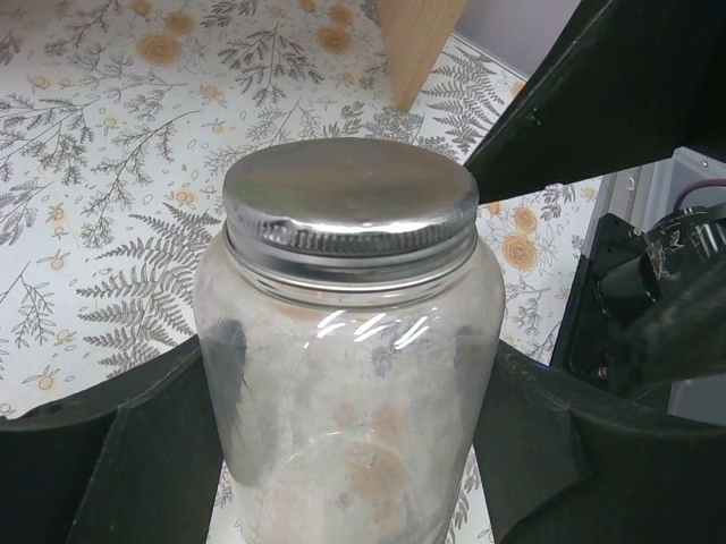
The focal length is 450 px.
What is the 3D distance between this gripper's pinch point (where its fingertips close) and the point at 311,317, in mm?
75

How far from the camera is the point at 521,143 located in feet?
0.399

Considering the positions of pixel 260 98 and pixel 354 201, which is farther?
pixel 260 98

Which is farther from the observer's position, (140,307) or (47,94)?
(47,94)

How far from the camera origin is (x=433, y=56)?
40.9 cm

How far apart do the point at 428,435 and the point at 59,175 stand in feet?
1.256

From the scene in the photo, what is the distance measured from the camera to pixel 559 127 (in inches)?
4.78

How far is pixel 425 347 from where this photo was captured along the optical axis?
3.10 inches

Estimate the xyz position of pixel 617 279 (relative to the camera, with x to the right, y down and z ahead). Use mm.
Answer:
(253, 3, 423)

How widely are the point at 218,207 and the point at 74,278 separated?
122mm

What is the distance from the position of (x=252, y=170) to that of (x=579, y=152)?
95 mm

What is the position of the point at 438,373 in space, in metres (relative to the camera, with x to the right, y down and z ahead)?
(0.016, 0.018, 0.082)

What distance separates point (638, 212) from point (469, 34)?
312mm

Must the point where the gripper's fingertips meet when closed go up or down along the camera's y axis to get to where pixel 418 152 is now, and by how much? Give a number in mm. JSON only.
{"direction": "up", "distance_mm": 47}

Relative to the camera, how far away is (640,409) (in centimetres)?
7.6

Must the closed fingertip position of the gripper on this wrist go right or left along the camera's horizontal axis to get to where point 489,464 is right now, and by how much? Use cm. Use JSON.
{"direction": "right", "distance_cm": 3.6}

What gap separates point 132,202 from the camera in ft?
1.190

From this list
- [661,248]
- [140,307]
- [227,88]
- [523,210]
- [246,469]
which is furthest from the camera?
[523,210]

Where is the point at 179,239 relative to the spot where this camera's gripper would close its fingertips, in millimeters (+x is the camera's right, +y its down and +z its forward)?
(-141, -48, 213)

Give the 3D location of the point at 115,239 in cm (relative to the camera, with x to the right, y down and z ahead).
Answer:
(-18.8, -2.9, 34.8)

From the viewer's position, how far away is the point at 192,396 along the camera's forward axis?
10.3cm

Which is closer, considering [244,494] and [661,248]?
[244,494]

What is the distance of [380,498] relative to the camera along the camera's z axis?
98 millimetres

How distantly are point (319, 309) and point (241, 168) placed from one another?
3.7 cm

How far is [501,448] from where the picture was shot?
0.342ft

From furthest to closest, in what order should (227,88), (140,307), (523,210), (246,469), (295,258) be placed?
(523,210)
(227,88)
(140,307)
(246,469)
(295,258)

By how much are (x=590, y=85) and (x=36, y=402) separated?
0.357 metres
